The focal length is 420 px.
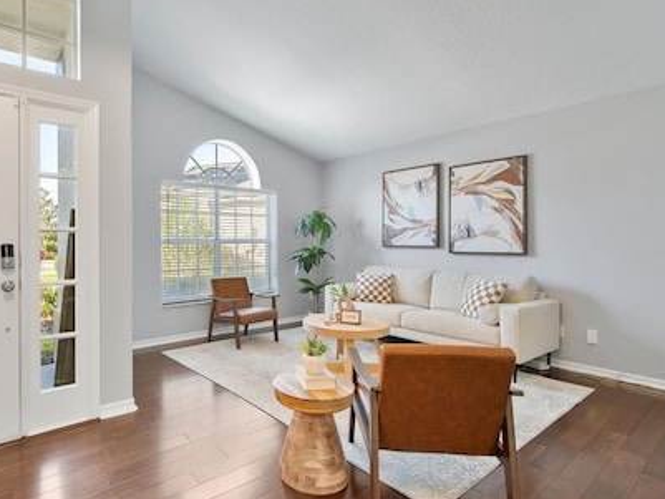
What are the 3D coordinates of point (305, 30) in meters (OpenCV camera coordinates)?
(-0.26, -1.84, 3.56)

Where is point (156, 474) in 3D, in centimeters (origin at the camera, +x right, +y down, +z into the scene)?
(-91, 116, 197)

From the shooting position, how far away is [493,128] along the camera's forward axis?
4.79 m

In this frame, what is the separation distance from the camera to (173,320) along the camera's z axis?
185 inches

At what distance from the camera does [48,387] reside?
91.0 inches

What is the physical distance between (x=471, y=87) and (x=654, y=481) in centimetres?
319

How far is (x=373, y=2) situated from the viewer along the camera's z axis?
3.17 meters

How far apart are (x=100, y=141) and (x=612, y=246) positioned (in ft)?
14.0

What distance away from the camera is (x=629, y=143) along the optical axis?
4.08 metres

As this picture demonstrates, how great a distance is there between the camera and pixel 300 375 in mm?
2112

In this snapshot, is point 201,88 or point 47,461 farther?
point 201,88

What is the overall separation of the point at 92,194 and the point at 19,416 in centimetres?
143

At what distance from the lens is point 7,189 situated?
2.11 meters

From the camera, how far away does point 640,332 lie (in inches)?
157

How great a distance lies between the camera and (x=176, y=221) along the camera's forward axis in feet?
16.0

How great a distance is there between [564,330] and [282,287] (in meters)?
3.31

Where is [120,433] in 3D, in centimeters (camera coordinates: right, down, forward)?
(-132, 115, 235)

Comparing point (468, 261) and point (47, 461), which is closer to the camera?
point (47, 461)

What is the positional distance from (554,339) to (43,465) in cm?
419

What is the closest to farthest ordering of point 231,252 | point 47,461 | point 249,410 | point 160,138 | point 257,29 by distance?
point 47,461, point 249,410, point 257,29, point 160,138, point 231,252

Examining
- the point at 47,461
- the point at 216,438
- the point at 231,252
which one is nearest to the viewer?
the point at 47,461

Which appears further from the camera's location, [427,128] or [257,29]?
[427,128]

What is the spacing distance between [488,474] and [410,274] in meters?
2.96
